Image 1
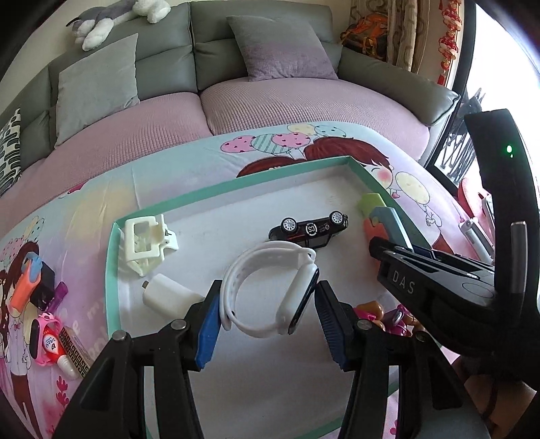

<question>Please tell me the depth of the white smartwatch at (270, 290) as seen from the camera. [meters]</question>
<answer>Roughly 0.168m.</answer>
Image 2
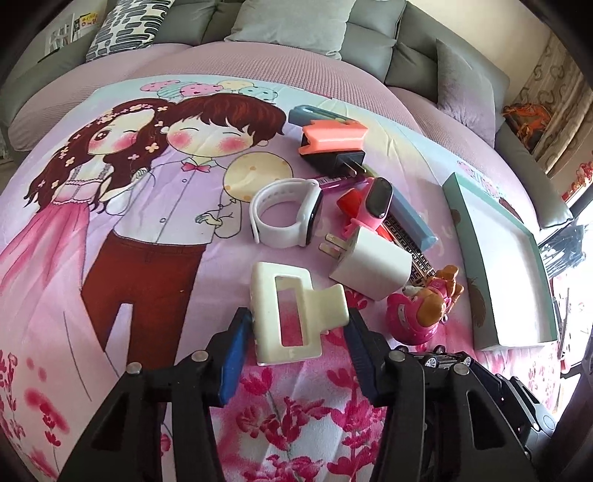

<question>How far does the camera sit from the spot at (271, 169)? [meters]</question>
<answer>Roughly 0.196m.</answer>
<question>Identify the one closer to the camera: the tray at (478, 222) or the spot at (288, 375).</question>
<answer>The spot at (288, 375).</answer>
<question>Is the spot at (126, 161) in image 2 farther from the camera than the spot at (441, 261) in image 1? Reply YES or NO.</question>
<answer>YES.</answer>
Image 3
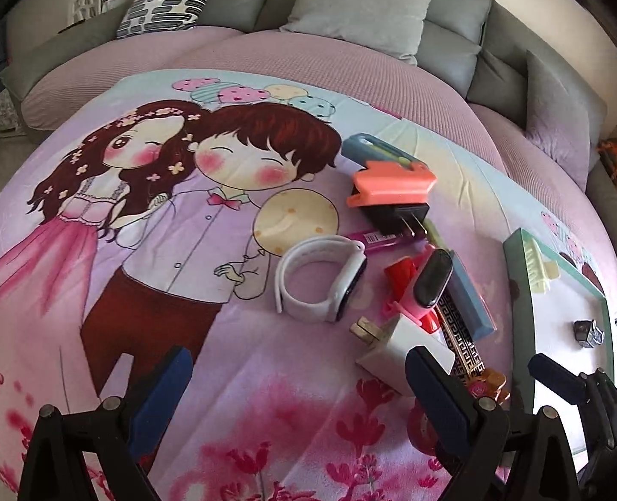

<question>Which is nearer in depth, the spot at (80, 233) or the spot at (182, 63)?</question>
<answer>The spot at (80, 233).</answer>
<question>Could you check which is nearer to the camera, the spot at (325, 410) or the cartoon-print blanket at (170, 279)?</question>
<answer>The spot at (325, 410).</answer>
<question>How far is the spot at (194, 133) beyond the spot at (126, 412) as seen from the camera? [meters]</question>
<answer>Roughly 0.166m.</answer>
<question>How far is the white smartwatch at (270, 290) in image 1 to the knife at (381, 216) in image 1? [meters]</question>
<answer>Roughly 0.121m.</answer>
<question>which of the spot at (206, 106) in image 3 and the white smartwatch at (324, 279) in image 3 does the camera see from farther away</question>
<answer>The spot at (206, 106) in image 3.</answer>
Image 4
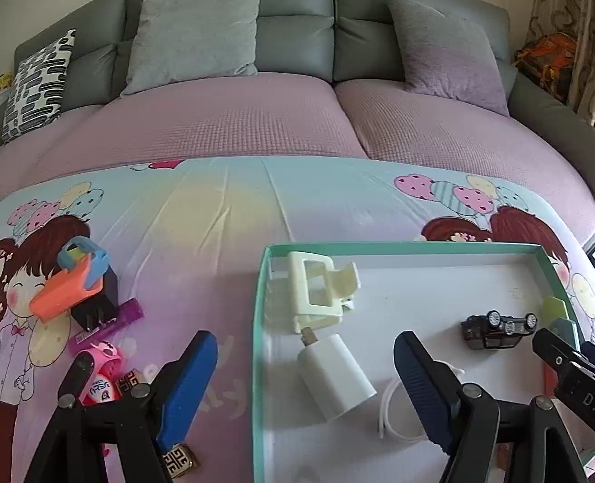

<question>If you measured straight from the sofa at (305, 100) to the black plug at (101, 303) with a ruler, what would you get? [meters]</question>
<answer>Roughly 0.535m.</answer>
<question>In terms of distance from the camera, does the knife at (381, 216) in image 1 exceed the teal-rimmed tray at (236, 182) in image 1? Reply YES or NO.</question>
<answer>NO.</answer>
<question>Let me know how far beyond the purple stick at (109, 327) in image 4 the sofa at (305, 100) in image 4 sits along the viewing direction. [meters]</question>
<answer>Roughly 0.363m.</answer>
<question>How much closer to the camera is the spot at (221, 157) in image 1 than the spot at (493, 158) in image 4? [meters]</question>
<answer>0.148m.</answer>
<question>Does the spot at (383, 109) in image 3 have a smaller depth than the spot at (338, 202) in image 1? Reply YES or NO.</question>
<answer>NO.</answer>
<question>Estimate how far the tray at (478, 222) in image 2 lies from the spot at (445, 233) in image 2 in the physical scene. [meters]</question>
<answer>Roughly 0.108m.</answer>
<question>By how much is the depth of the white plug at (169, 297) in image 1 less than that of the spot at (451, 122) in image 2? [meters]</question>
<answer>0.439m.</answer>
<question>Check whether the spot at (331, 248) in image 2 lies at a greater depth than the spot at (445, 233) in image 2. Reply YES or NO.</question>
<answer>NO.</answer>
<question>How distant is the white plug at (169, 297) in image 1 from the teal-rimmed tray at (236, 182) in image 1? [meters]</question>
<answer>Roughly 0.134m.</answer>
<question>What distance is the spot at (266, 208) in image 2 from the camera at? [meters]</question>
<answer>Roughly 0.172m.</answer>
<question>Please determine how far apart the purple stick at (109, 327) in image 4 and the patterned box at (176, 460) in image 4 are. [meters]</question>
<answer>Roughly 0.118m.</answer>
